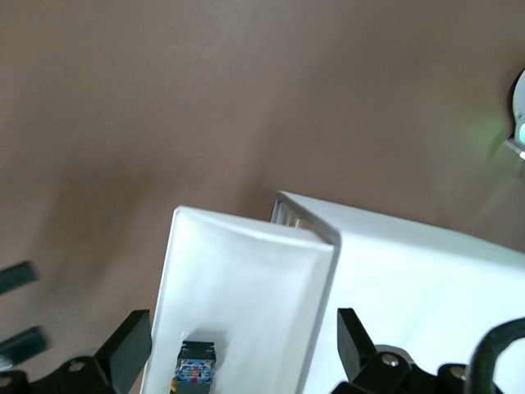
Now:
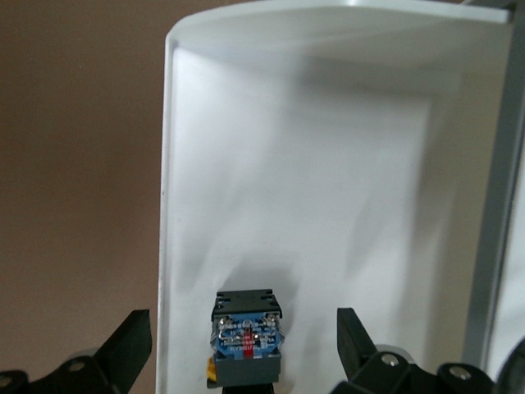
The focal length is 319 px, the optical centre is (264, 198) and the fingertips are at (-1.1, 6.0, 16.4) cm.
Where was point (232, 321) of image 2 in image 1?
[188, 362]
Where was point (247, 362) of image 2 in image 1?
[192, 385]
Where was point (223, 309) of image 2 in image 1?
[184, 355]
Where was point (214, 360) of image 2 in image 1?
[175, 380]
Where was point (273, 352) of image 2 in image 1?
[207, 380]
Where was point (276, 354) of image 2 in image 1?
[209, 381]
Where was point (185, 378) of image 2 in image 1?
[157, 386]
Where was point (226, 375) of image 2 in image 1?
[181, 390]
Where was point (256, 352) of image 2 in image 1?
[198, 380]
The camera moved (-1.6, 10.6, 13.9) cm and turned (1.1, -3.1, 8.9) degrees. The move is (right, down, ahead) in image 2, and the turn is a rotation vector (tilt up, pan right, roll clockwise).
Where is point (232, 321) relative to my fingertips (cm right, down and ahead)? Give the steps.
Same point in image 1: (188, 362)
Lens distortion: small
With the camera's turn undone = (188, 362) rotated by (-1.1, 3.1, -8.9) degrees = (232, 377)
Disparity in y = 377 - 321 = 56 px
Pixels from centre = 377 - 198 = 179 px
Depth = (focal length · move down - pixels from centre · move ahead) / disparity = (319 · 10.6 - 179 · 13.9) / 56 = (3381.4 - 2488.1) / 56 = 893.3 / 56 = 16.0 cm
Right of the camera = (x - centre x) · depth / focal length = (232 - 264) · 16.0 / 319 = -1.6 cm
Down from the camera = (y - centre y) · depth / focal length = (321 - 198) · 16.0 / 319 = 6.2 cm
From the fingertips = (right, down, depth) - fingertips = (-1.6, 6.2, 16.0) - (-1.1, 6.0, 16.4) = (-0.5, 0.2, -0.4) cm
Between the fingers? yes
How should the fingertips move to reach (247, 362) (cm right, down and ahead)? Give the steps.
Same point in image 1: (192, 385)
Lens distortion: small, but the parallax is too slight for a reliable depth
Depth ≈ 15.3 cm
Right of the camera = (x - centre x) · depth / focal length = (247 - 264) · 15.3 / 319 = -0.8 cm
Down from the camera = (y - centre y) · depth / focal length = (362 - 198) · 15.3 / 319 = 7.9 cm
From the fingertips = (right, down, depth) - fingertips = (-0.8, 7.9, 15.3) - (-1.1, 6.0, 16.4) = (0.3, 1.9, -1.1) cm
Between the fingers? no
